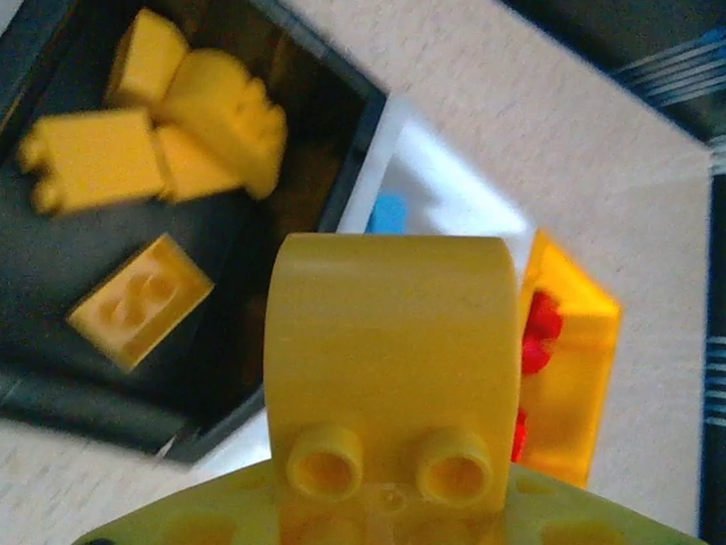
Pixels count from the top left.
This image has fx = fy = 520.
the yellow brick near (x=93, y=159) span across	3.4 cm
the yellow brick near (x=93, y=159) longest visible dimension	5.3 cm
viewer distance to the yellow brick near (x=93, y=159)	19.1 cm
